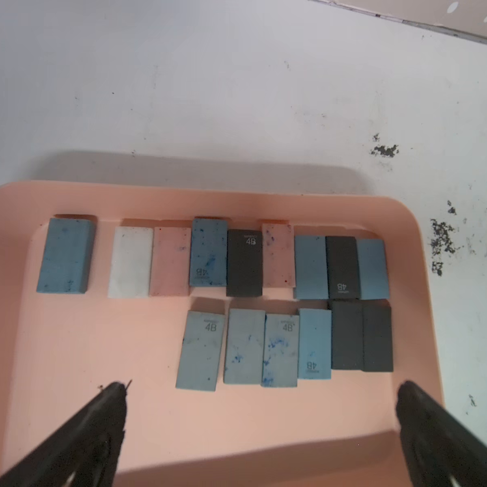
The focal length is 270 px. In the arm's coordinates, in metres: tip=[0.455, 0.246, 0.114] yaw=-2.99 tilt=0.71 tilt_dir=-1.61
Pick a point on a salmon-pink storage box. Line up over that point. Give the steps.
Salmon-pink storage box: at (33, 350)
Spot straight below the gripper: (241, 356)
Gap right in the picture: about -0.128 m
Gap up in the picture: about 0.003 m
Picture right, in the arm's axes = (cos(yaw), sin(yaw)) = (cos(-2.99), sin(-2.99)) = (-0.989, -0.151)
Picture up, in the arm's axes = (-sin(yaw), cos(yaw)) = (0.151, -0.989)
Move = gap right * picture right + gap up * picture up = -0.128 * (-0.989, -0.151) + 0.003 * (0.151, -0.989) = (0.127, 0.016) m
Target = tip + move = (0.455, 0.246) + (0.127, 0.016) = (0.582, 0.262) m
Length of the move = sqrt(0.127^2 + 0.016^2) = 0.128 m
Lined up already (within 0.02 m)? 0.128 >= 0.02, so no
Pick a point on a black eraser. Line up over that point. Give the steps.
Black eraser: at (244, 240)
Spot straight below the gripper: (241, 356)
Gap right in the picture: about 0.000 m
Gap up in the picture: about 0.073 m
Picture right, in the arm's axes = (cos(yaw), sin(yaw)) = (cos(-2.99), sin(-2.99)) = (-0.989, -0.151)
Picture up, in the arm's axes = (-sin(yaw), cos(yaw)) = (0.151, -0.989)
Move = gap right * picture right + gap up * picture up = 0.000 * (-0.989, -0.151) + 0.073 * (0.151, -0.989) = (0.011, -0.072) m
Target = tip + move = (0.455, 0.246) + (0.011, -0.072) = (0.466, 0.174) m
Length of the move = sqrt(0.011^2 + (-0.072)^2) = 0.073 m
Lined up already (within 0.02 m)? 0.073 >= 0.02, so no
